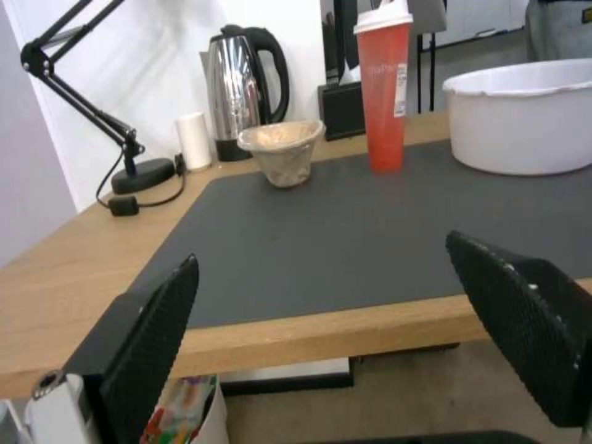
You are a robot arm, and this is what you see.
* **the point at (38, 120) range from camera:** 0.878 metres.
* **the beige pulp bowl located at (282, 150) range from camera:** 0.457 metres.
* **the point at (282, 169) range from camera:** 0.489 metres.
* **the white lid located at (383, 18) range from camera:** 0.423 metres.
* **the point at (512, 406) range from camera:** 1.074 metres.
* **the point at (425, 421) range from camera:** 1.073 metres.
